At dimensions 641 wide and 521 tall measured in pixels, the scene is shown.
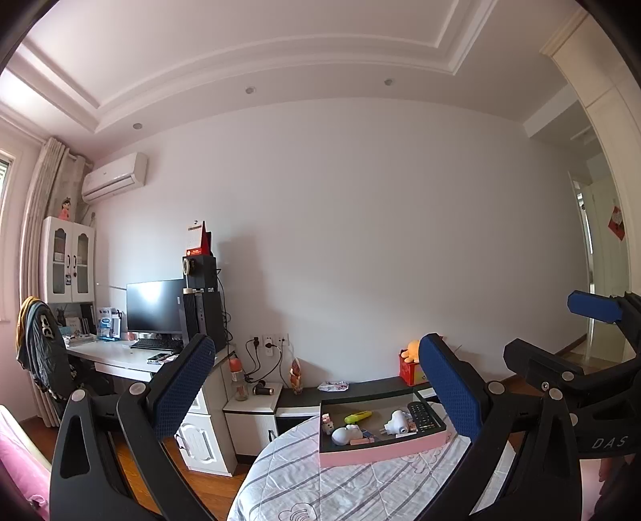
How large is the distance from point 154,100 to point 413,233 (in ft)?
7.37

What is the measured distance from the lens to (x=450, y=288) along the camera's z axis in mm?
1567

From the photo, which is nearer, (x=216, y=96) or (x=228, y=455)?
(x=228, y=455)

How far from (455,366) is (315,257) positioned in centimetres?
152.4

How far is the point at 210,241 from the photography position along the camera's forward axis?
1.47 metres

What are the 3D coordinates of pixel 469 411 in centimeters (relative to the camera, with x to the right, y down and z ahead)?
(5.2, 5.0, 6.0)

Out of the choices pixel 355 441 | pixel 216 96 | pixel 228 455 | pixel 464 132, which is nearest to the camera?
pixel 355 441

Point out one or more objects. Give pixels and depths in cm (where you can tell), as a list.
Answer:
- white plug adapter (396, 422): 47.0 cm
- pink-walled box (381, 451): 38.8 cm
- yellow-green marker (358, 417): 54.6 cm
- white rounded toy (344, 434): 44.2 cm
- black remote (422, 414): 47.8 cm
- striped quilted cover (341, 484)

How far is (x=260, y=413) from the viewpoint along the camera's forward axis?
1.13 meters

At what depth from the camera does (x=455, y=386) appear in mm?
73

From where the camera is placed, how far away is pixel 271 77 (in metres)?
1.41

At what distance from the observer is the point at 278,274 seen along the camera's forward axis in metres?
1.59

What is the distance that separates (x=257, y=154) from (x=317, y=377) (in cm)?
164.1

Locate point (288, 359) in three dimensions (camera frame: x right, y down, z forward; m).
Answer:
(-0.173, 0.627, 1.529)

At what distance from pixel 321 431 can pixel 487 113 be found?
2.90 meters

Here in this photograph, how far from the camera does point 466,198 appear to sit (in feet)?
5.38

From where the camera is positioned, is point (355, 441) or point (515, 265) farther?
point (515, 265)

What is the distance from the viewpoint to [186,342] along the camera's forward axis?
47.29 inches
